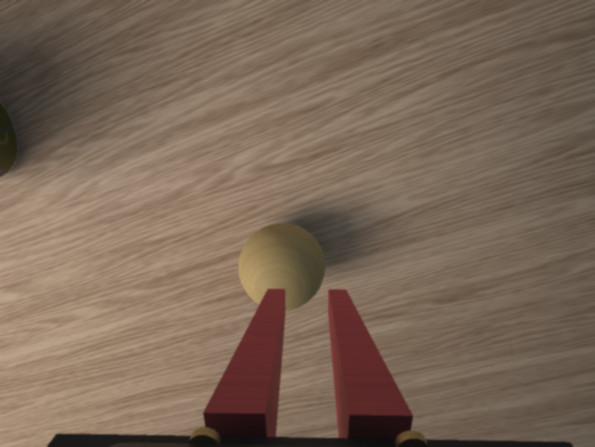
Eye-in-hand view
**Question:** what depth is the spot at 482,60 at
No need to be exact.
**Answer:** 7 inches

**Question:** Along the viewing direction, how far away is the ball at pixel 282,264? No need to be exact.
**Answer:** 7 inches

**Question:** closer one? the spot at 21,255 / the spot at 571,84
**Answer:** The spot at 571,84

